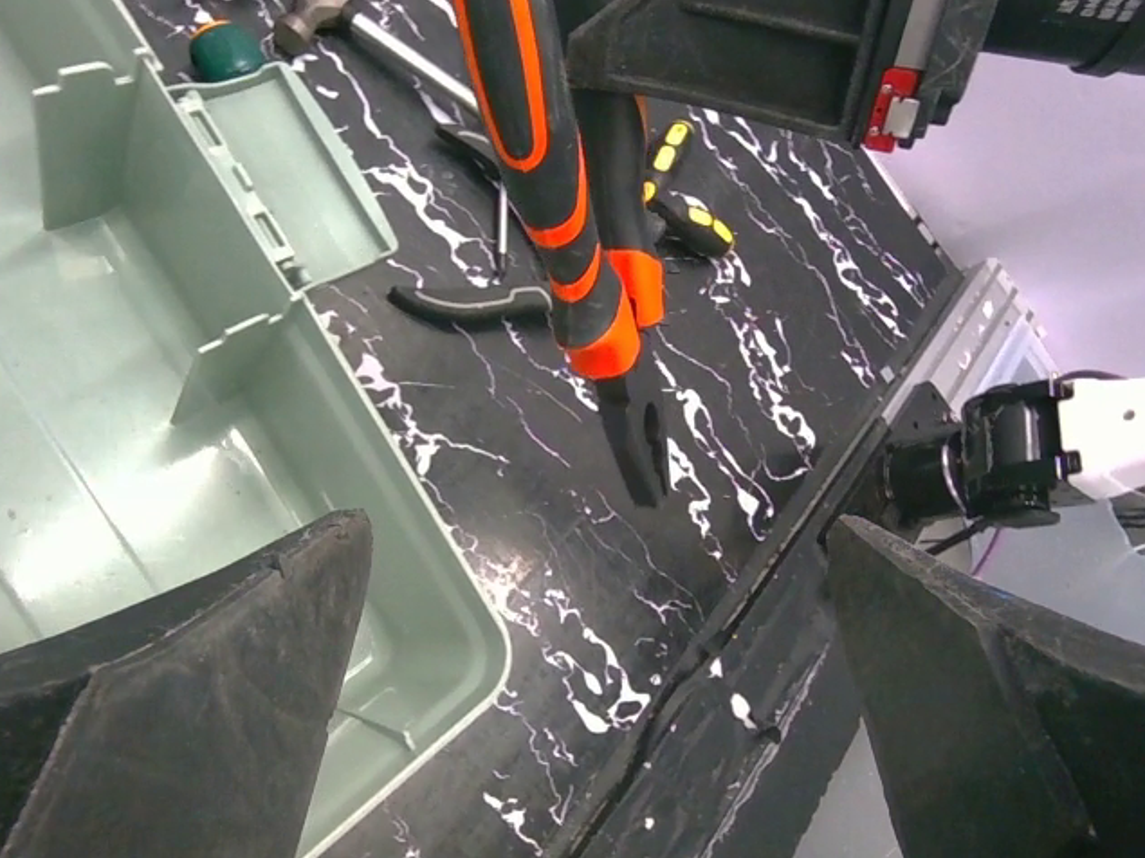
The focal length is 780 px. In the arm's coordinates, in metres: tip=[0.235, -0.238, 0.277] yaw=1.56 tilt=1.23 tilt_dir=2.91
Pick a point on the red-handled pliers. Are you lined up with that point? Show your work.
Red-handled pliers: pixel (567, 132)
Spot straight below the gripper: (302, 609)
Offset right in the picture ≈ 0.000 m
Offset up in the picture ≈ 0.100 m
Picture right, in the arm's axes = (cos(yaw), sin(yaw)) = (cos(1.56), sin(1.56)) = (0.011, 1.000)
Picture up, in the arm's axes = (-sin(yaw), cos(yaw)) = (-1.000, 0.011)
Move = offset right * picture right + offset up * picture up = 0.000 * (0.011, 1.000) + 0.100 * (-1.000, 0.011) = (-0.100, 0.001) m
Goal = tip + move = (0.235, -0.238) + (-0.100, 0.001) = (0.135, -0.237) m
Distance to move = sqrt((-0.100)^2 + 0.001^2) = 0.100 m
Lined up (within 0.02 m)? 0.100 >= 0.02, so no
